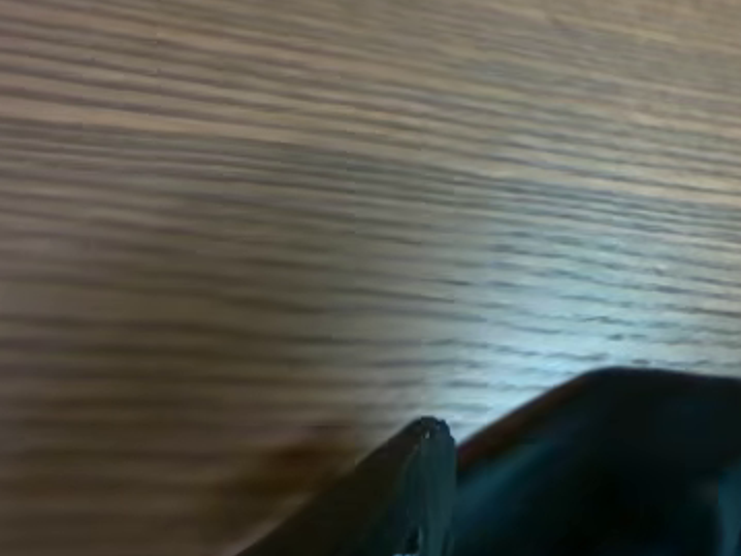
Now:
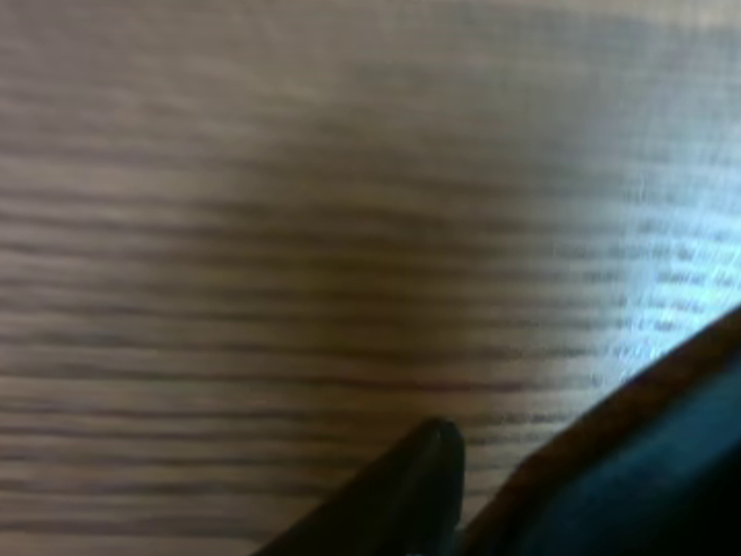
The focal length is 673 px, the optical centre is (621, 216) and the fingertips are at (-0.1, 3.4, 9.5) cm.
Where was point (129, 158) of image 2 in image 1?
out of view
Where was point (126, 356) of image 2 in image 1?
out of view
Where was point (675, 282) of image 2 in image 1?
[465, 388]
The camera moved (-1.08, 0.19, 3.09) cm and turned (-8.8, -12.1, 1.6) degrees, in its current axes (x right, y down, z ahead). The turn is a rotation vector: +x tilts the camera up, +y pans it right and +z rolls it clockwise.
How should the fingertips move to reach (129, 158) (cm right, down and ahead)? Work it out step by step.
In image 1: out of view, so can't triangulate
Depth by eye ≈ 10.9 cm
Right of the camera = (x - centre x) * depth / focal length = (129 - 621) * 10.9 / 673 = -8.0 cm
Down from the camera = (y - centre y) * depth / focal length = (158 - 216) * 10.9 / 673 = -0.9 cm
Offset = (right, down, depth) - fingertips = (-8.0, -0.9, 10.9) - (-0.1, 3.4, 9.5) = (-7.9, -4.3, 1.4) cm
Between the fingers? no
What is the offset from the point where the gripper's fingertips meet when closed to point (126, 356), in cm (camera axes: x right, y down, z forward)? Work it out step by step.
In image 1: out of view, so can't triangulate
Depth by eye ≈ 10.6 cm
Right of the camera = (x - centre x) * depth / focal length = (126 - 621) * 10.6 / 673 = -7.8 cm
Down from the camera = (y - centre y) * depth / focal length = (356 - 216) * 10.6 / 673 = 2.2 cm
Offset = (right, down, depth) - fingertips = (-7.8, 2.2, 10.6) - (-0.1, 3.4, 9.5) = (-7.7, -1.2, 1.1) cm
Between the fingers? no
